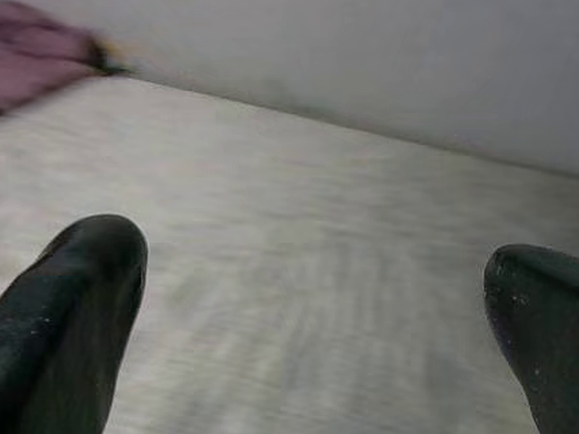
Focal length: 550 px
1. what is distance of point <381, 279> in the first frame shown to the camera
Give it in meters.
Roughly 0.767 meters.
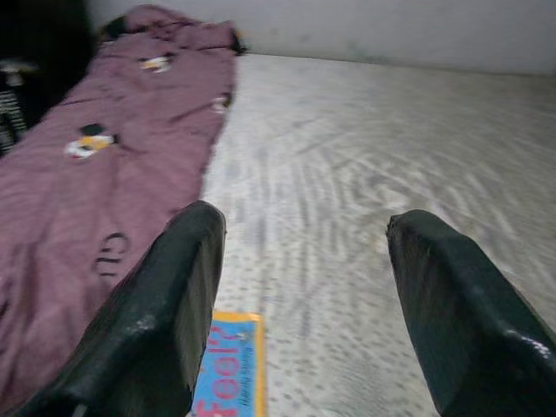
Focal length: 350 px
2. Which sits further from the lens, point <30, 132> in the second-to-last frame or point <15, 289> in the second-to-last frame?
Point <30, 132> in the second-to-last frame.
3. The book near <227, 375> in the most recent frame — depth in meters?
Roughly 0.413 meters.
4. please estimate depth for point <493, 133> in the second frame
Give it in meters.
Roughly 0.995 meters.
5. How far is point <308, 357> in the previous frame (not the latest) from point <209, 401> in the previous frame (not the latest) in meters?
Roughly 0.127 meters.
